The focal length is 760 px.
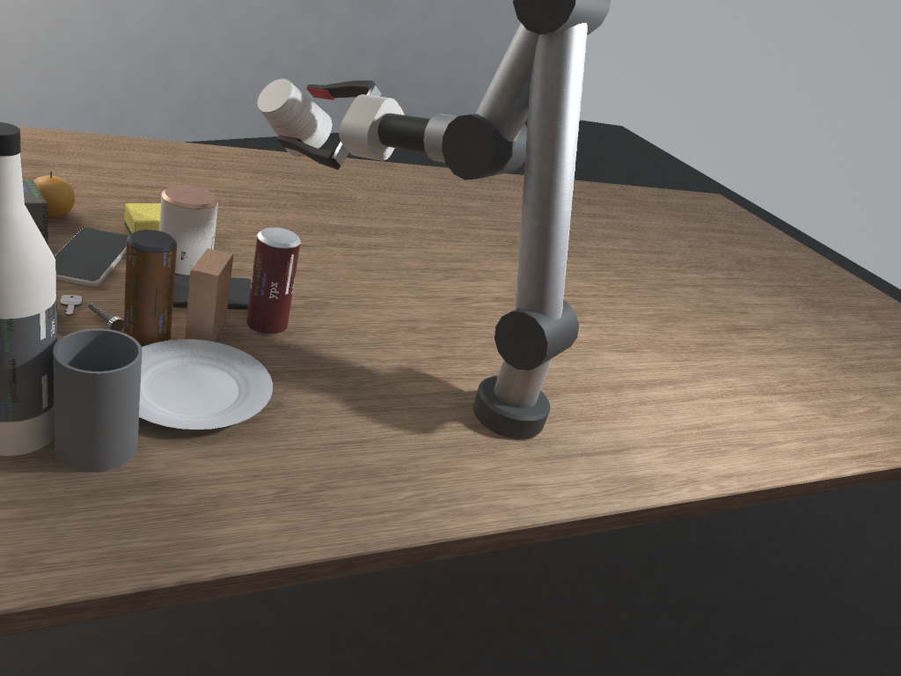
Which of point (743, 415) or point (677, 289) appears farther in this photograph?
point (677, 289)

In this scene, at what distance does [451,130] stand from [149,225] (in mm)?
520

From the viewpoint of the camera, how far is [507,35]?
5.266 metres

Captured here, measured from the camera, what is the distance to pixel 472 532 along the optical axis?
2.522 feet

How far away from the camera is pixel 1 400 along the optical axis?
26.51 inches

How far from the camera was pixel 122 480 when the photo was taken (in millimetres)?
715

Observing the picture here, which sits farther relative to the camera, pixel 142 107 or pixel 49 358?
pixel 142 107

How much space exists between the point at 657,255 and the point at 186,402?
3.638ft

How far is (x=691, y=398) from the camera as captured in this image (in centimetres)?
111.9

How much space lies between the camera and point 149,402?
806 mm

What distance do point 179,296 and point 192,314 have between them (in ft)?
0.330

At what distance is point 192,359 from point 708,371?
785 millimetres

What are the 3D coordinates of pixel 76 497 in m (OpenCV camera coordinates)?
(-0.338, 0.144, 0.683)

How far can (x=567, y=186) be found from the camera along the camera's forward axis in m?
0.815

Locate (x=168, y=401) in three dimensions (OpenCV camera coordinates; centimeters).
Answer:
(-30.6, 6.9, 82.1)

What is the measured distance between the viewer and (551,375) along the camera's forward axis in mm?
1077

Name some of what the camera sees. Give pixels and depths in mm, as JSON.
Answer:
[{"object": "plate", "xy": [201, 385], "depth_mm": 859}, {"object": "bolt", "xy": [110, 320], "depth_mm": 902}]

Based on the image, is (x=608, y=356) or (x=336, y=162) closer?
(x=336, y=162)
